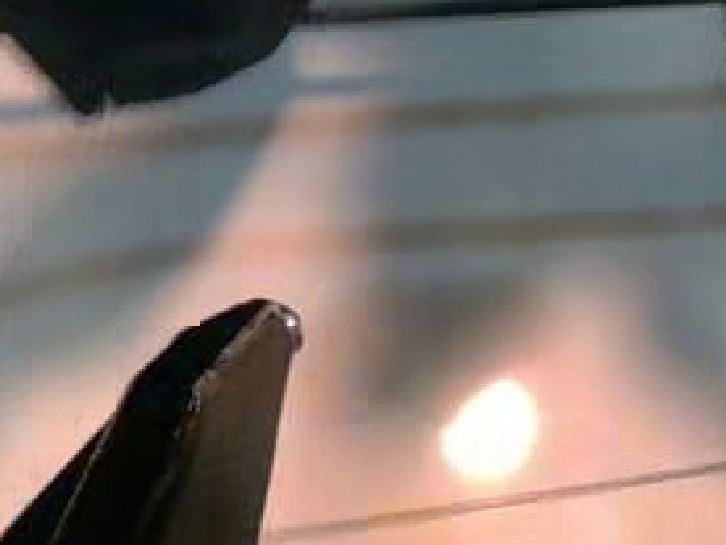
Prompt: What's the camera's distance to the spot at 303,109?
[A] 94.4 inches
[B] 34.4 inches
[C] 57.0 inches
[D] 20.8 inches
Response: B

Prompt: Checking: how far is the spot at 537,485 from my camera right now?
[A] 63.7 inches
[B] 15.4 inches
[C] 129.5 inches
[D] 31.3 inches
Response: D

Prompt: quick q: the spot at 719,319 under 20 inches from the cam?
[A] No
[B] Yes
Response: A

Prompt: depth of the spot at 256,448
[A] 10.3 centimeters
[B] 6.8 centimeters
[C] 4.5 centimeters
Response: A

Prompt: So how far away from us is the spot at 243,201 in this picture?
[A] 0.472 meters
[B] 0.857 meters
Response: B

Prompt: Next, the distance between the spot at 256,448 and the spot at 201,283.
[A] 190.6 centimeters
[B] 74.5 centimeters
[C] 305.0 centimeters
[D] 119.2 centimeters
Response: B

